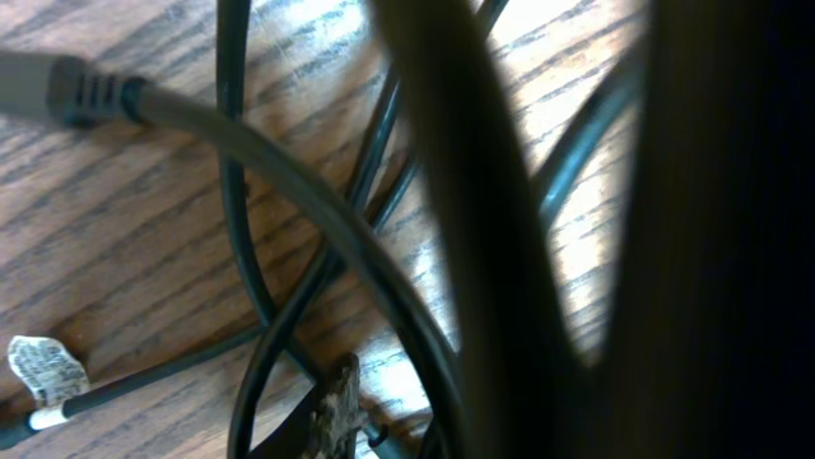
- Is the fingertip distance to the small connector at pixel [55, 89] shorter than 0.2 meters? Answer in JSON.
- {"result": true}
